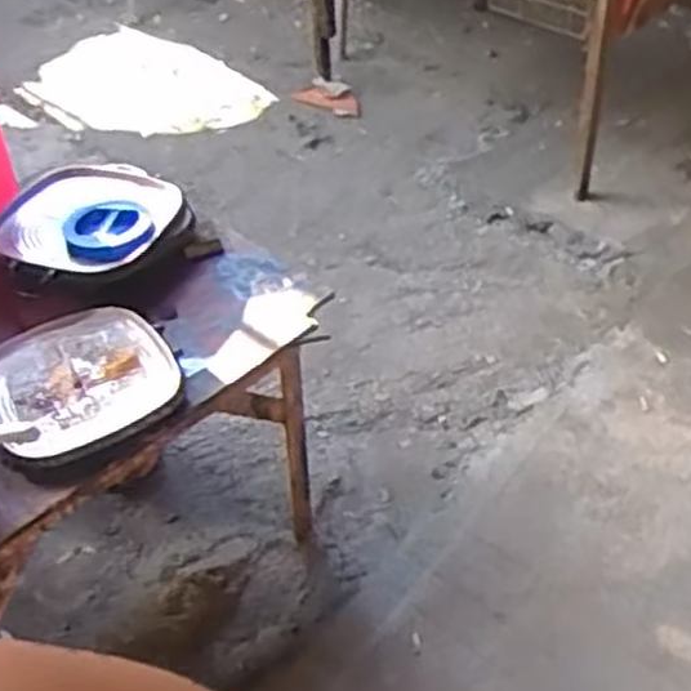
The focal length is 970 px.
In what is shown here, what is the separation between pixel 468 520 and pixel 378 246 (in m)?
1.035

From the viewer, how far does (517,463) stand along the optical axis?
213.9 centimetres

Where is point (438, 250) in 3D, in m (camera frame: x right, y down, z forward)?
(0.266, -0.269, 2.770)

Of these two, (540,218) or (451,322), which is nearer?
(451,322)

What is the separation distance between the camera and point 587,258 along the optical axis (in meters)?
2.684

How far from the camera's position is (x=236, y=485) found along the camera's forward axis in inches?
87.73

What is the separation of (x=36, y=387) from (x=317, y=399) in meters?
0.957

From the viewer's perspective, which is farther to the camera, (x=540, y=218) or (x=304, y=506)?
(x=540, y=218)

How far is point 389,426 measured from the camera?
2.307m

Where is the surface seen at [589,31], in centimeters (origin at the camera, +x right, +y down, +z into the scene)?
(65.5, -84.1, 262.8)

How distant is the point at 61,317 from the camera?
162.9 centimetres

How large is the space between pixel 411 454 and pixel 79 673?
78.00 inches

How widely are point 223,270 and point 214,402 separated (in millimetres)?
314

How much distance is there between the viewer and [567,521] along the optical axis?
200.4 cm

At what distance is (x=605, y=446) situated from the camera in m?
2.144

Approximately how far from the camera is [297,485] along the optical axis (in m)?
1.964

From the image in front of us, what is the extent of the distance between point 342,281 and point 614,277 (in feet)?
2.416

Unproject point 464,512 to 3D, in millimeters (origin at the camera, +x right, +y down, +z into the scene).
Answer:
(254, 356, 2061)

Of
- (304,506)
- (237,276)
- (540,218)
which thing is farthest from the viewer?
(540,218)

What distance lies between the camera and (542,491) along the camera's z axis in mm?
2072

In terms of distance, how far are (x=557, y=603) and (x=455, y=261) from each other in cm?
111.7

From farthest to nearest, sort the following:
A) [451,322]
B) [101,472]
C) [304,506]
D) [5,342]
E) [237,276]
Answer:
[451,322] > [304,506] > [237,276] > [5,342] > [101,472]

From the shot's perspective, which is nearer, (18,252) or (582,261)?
(18,252)
